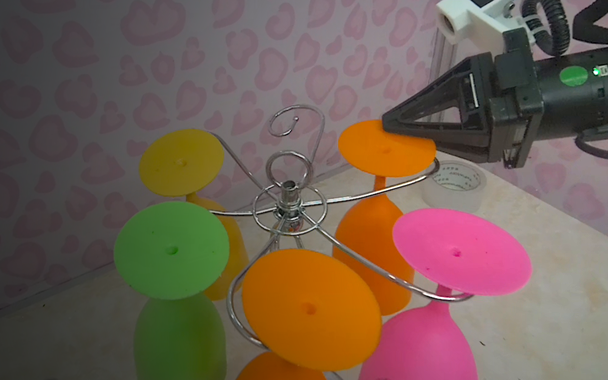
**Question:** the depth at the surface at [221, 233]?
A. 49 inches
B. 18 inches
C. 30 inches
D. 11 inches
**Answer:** D

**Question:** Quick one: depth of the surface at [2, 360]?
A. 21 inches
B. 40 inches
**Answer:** A

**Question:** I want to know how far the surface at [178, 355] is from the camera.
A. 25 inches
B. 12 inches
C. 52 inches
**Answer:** B

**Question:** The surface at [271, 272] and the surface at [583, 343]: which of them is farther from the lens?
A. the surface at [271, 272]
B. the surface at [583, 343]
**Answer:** B

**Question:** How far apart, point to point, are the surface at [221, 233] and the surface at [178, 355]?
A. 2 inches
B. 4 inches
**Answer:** B

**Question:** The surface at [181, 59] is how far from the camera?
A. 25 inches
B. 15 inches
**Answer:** A

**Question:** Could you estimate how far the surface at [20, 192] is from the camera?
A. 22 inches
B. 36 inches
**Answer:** A

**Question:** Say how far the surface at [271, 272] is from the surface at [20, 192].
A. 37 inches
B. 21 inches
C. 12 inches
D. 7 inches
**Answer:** B

